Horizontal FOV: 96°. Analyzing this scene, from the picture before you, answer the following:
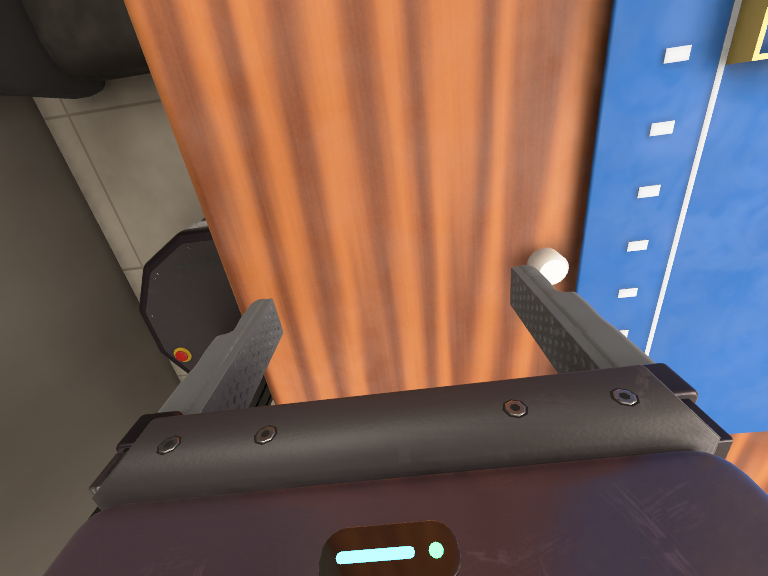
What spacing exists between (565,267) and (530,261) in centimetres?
2.7

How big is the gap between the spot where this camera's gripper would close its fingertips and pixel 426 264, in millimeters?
142

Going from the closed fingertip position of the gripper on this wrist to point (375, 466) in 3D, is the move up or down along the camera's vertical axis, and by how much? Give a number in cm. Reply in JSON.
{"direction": "down", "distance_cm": 2.5}

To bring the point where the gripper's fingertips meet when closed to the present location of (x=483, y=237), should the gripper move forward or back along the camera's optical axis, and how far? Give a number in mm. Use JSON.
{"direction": "forward", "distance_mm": 124}

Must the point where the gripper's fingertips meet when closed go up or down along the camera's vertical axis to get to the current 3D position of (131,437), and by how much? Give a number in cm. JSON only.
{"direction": "down", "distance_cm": 3.2}

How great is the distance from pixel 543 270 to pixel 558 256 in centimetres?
1.6

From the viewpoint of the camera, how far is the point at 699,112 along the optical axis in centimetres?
23.3

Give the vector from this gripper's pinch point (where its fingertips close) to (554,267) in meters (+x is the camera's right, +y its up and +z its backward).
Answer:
(0.134, 0.023, -0.114)

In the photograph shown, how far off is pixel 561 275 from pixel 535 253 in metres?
0.027

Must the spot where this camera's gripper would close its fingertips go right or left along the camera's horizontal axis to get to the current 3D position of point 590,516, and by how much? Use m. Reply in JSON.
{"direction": "right", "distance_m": 0.025}

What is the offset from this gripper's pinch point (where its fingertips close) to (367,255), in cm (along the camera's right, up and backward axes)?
(-1.8, 3.4, -13.3)

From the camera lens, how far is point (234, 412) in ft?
0.254

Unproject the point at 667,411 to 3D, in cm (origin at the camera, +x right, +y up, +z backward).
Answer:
(5.1, -2.2, -6.2)

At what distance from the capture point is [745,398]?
1.139ft

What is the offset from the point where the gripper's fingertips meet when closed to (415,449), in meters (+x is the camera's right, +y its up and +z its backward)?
(0.002, -0.023, 0.102)

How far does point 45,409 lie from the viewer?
2.787 ft

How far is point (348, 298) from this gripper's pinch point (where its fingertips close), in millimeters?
157

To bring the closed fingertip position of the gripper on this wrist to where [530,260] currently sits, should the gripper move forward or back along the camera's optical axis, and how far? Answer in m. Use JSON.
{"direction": "forward", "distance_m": 0.128}

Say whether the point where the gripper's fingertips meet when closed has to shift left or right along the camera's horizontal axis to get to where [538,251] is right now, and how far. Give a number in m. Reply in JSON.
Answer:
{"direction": "right", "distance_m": 0.127}

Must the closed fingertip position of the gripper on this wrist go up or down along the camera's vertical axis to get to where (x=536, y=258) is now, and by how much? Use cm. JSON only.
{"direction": "up", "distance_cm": 3.1}
